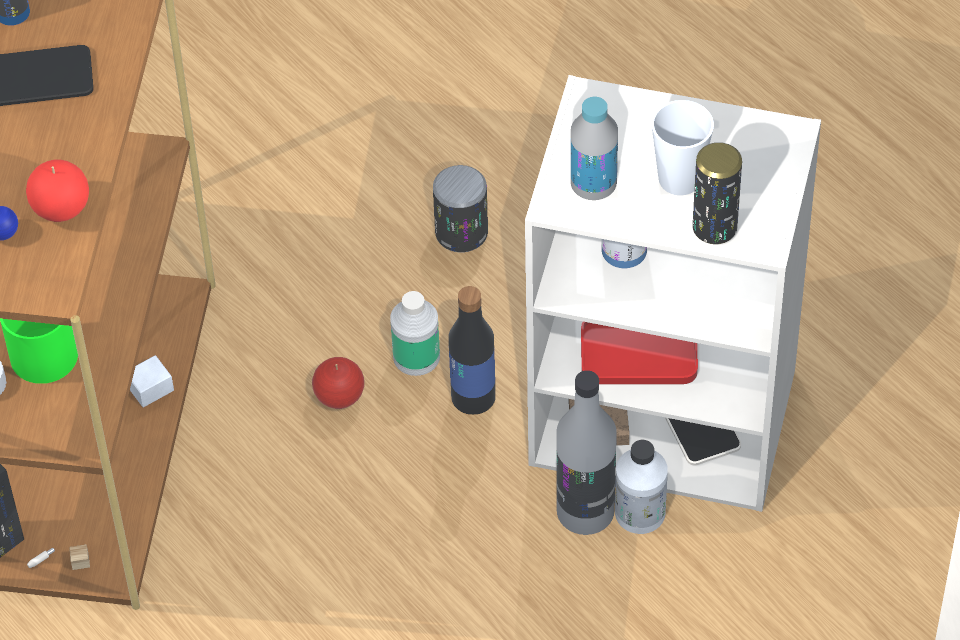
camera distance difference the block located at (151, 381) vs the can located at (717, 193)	0.58 m
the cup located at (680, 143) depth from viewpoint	3.82 m
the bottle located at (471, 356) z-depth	4.17 m
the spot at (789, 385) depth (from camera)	4.26 m
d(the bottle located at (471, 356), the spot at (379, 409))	0.19 m
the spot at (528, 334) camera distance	3.99 m
